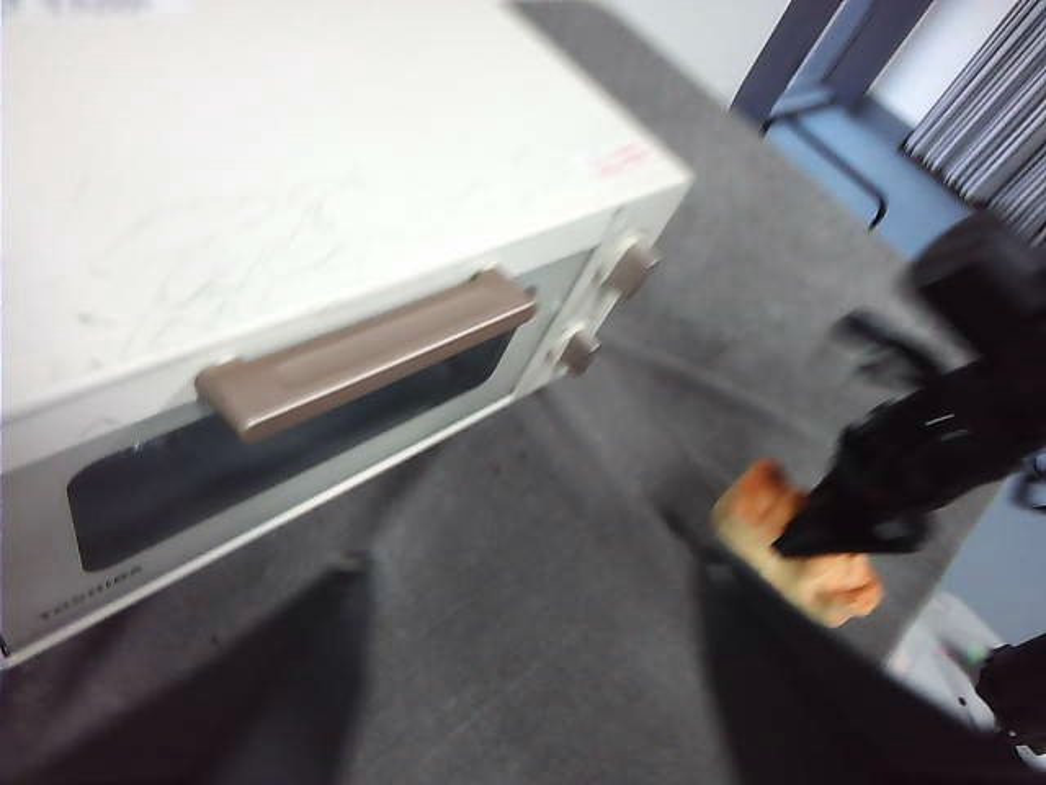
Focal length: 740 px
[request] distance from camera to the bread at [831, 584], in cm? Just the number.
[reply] 46
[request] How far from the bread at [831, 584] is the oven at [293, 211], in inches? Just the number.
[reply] 15
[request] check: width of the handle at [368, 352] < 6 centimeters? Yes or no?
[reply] Yes.
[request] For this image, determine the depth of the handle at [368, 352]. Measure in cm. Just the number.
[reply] 27
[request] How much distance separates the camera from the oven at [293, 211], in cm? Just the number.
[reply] 28
